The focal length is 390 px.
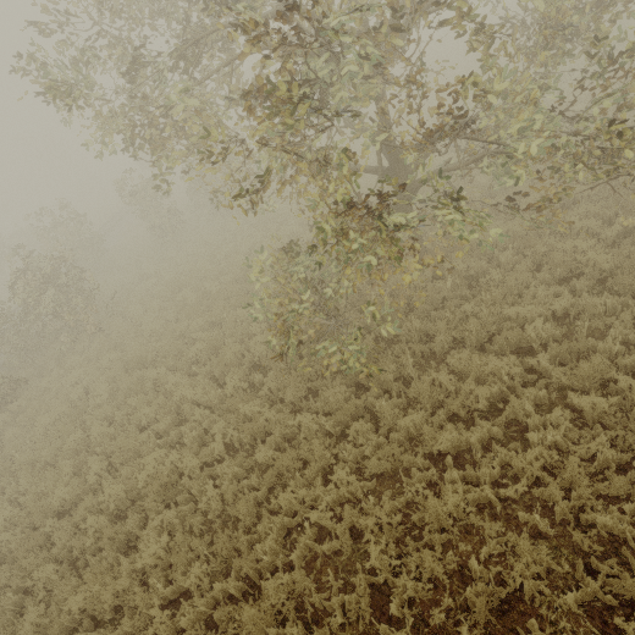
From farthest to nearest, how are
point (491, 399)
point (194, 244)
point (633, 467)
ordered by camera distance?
1. point (194, 244)
2. point (491, 399)
3. point (633, 467)

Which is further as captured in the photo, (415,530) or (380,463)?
(380,463)

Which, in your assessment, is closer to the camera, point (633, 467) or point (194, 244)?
point (633, 467)

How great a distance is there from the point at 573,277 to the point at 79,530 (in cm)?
1183

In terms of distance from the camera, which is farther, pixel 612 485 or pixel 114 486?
pixel 114 486

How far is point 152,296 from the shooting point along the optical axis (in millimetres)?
16731

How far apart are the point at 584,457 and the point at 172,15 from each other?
38.1 feet

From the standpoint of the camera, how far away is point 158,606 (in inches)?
249

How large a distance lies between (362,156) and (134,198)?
60.6ft

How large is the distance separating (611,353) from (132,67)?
10140 millimetres

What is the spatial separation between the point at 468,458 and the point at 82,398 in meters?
11.3

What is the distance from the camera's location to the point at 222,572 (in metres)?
6.46

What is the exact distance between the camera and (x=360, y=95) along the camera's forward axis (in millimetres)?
5756

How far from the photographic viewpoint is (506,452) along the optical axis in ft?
20.5

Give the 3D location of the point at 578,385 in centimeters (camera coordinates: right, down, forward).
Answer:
(421, 110, 673)

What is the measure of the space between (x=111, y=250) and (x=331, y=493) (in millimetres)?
22691

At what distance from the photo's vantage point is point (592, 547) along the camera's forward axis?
5.23 m

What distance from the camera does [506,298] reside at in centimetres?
856

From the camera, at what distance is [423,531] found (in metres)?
5.72

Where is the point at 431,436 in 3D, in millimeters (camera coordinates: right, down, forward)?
(1872, 1977, 6700)

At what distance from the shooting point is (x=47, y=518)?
856cm

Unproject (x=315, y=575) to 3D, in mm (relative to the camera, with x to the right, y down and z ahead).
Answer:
(-51, 3909, 5977)

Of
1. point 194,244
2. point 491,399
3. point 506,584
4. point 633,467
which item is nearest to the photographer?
point 506,584
